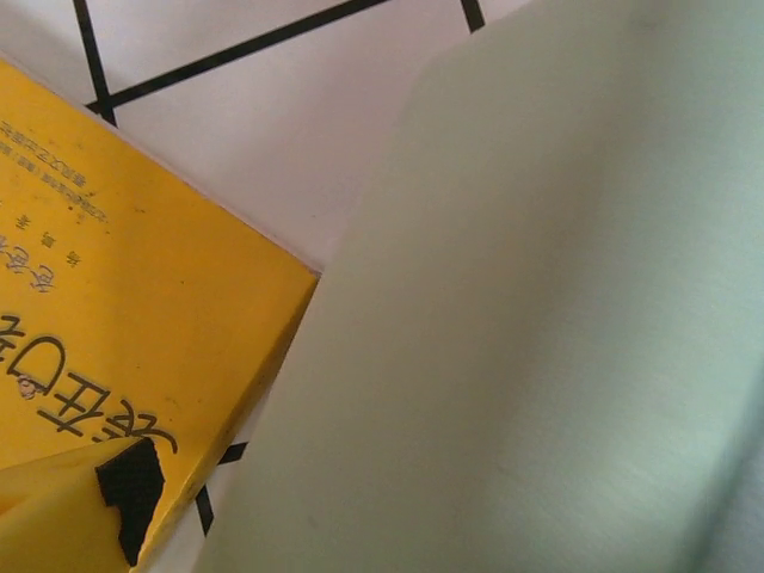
[request] Is the yellow book near (131, 321) at a distance of less than 2 inches from the tips of the gripper fingers? Return a boolean.
[reply] False
